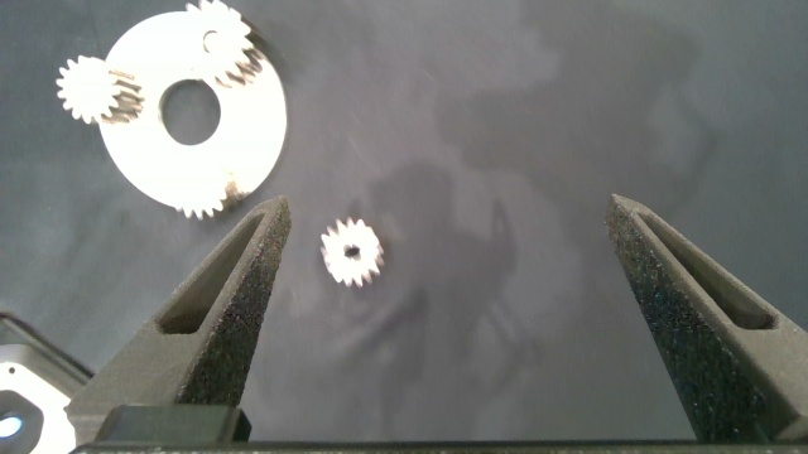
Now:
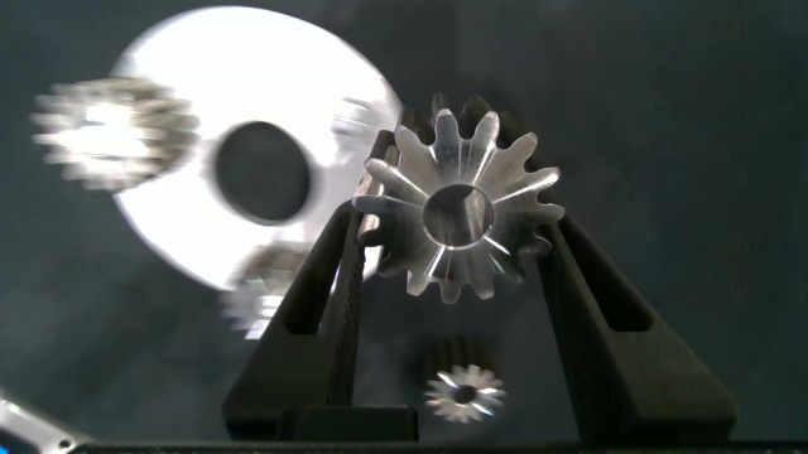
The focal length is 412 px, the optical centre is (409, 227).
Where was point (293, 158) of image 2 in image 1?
[215, 100]
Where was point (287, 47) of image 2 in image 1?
[202, 28]
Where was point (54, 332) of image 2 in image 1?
[61, 264]
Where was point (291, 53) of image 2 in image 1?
[205, 31]
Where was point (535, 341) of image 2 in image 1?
[409, 220]
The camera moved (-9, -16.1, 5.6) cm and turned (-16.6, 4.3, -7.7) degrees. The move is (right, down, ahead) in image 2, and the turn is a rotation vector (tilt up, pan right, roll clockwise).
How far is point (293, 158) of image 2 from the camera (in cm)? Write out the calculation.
In image 1: (215, 100)
Lens distortion: small
Corrected for the turn = (215, 100) rotated by (16.6, -4.3, 7.7) degrees = (172, -92)
Shift in y = -92 - 158 = -250 px
Pixels from centre = -92 - 227 = -319 px
Depth = (focal length * move down - pixels from centre * move ahead) / shift = (412 * (-16.1) - (-319) * 5.6) / (-250) = (-6633.2 - (-1786.4)) / (-250) = -4846.8 / (-250) = 19.4 cm
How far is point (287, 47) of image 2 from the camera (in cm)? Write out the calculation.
In image 1: (202, 28)
Lens distortion: small
Corrected for the turn = (202, 28) rotated by (16.6, -4.3, 7.7) degrees = (152, -204)
Shift in y = -204 - 47 = -251 px
Pixels from centre = -204 - 227 = -431 px
Depth = (focal length * move down - pixels from centre * move ahead) / shift = (412 * (-16.1) - (-431) * 5.6) / (-251) = (-6633.2 - (-2413.6)) / (-251) = -4219.6 / (-251) = 16.8 cm
